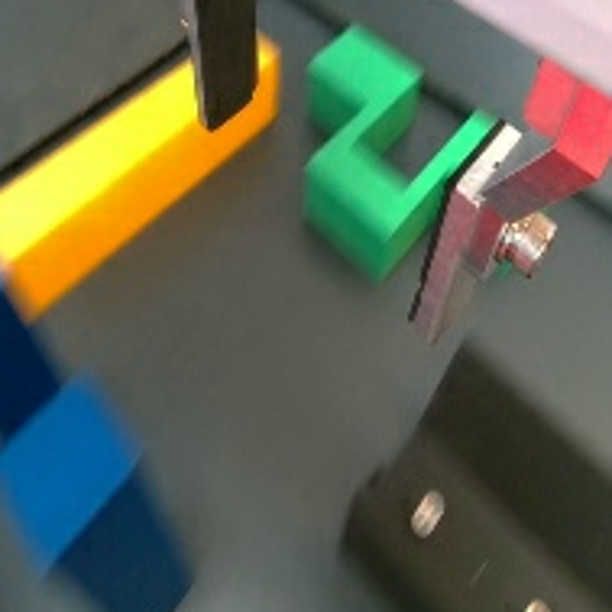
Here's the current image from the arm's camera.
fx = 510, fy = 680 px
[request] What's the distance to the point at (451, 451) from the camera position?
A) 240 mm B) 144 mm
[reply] A) 240 mm
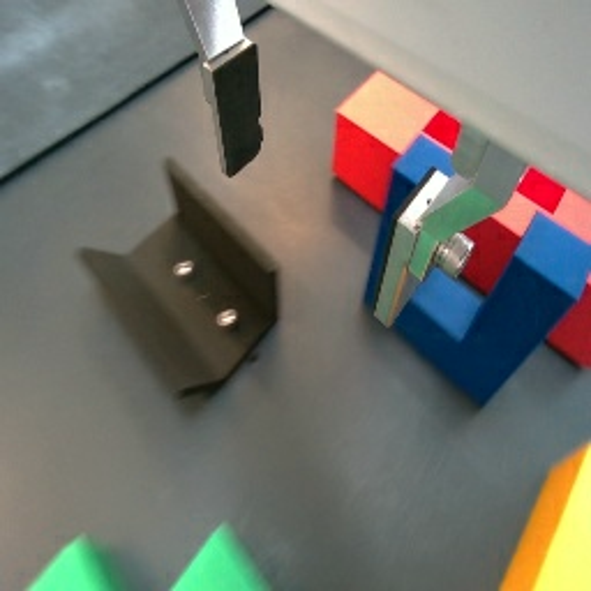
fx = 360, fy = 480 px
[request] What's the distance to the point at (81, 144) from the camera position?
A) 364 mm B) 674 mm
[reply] A) 364 mm
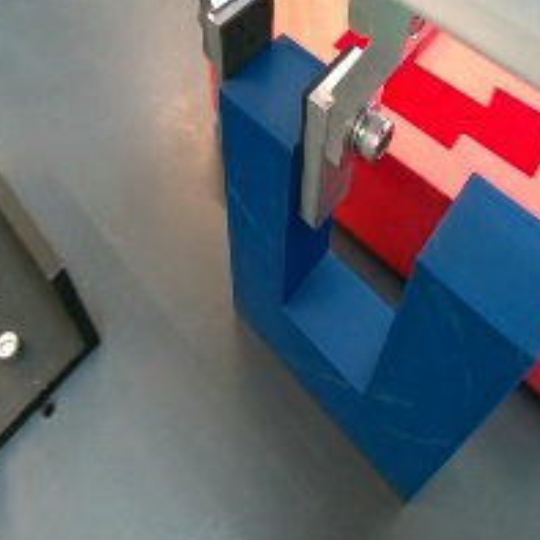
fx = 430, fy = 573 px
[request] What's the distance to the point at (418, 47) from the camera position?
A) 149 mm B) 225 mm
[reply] B) 225 mm
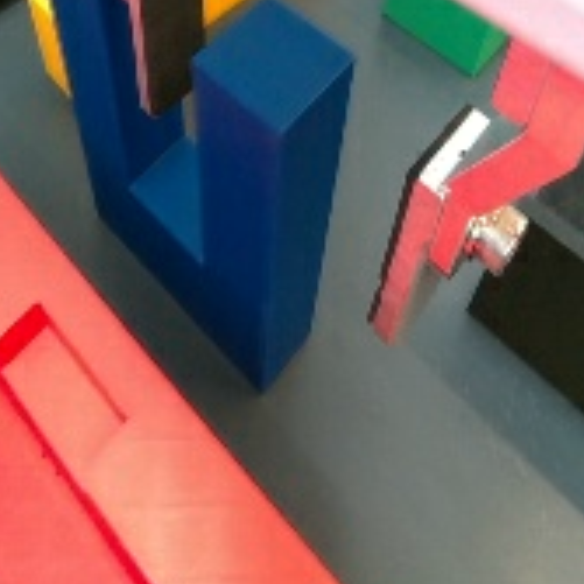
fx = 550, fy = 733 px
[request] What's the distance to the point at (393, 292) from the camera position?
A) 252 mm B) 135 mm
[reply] B) 135 mm
